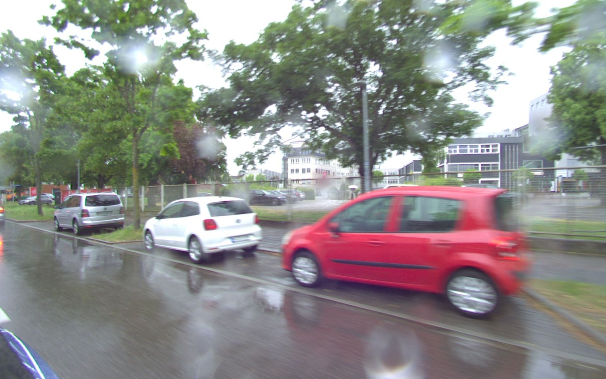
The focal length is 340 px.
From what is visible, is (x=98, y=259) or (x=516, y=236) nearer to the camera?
(x=516, y=236)

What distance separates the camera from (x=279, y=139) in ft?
49.4

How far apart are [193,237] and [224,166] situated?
16998mm

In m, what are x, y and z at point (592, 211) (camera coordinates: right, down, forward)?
(6.19, 0.45, 7.29)

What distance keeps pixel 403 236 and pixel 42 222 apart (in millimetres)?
23301

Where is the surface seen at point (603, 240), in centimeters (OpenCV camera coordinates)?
(622, 103, 707)

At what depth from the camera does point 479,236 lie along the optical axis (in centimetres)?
403

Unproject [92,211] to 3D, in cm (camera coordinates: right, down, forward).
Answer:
(-823, 83, 1315)

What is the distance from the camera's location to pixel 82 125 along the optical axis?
96.2 ft

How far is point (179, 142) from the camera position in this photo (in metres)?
12.3

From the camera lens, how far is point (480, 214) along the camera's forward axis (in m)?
4.12

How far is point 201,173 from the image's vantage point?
22587 millimetres

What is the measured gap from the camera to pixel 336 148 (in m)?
17.8

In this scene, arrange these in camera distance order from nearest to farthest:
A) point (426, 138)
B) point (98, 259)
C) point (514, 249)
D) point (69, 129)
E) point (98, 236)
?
point (514, 249), point (98, 236), point (98, 259), point (426, 138), point (69, 129)

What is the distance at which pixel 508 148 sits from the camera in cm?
6894

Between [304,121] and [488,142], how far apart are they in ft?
220

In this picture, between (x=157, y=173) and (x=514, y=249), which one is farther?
(x=157, y=173)

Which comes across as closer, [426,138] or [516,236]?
[516,236]

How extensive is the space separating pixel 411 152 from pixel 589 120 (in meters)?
14.0

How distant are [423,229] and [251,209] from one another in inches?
180

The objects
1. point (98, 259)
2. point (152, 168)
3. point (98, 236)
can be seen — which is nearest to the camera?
point (98, 236)

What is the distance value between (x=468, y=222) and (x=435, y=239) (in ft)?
1.46

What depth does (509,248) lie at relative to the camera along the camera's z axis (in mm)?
3888
